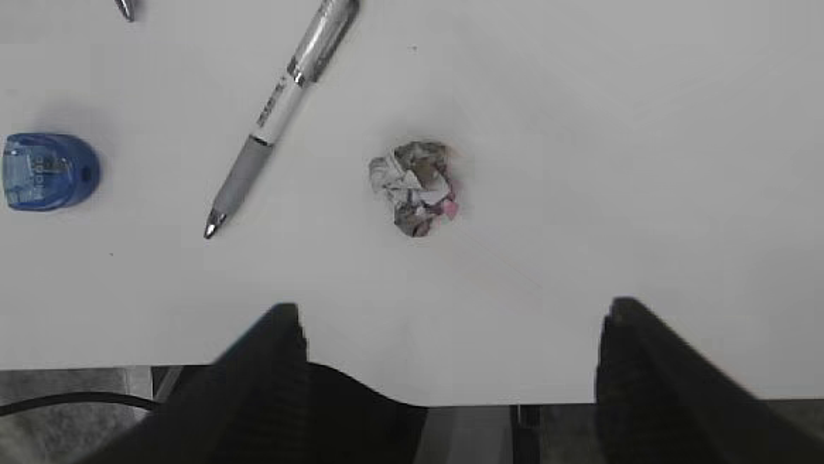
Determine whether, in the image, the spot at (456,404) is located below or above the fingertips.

below

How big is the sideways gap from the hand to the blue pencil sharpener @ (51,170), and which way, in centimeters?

18.1 cm left

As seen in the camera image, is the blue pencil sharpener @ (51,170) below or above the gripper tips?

above

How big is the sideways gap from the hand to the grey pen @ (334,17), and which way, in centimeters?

4.7 cm left

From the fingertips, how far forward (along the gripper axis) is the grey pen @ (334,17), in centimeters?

21.6 cm

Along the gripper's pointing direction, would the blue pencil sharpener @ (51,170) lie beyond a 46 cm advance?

no

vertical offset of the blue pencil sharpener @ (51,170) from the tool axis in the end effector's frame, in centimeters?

5.9 cm down

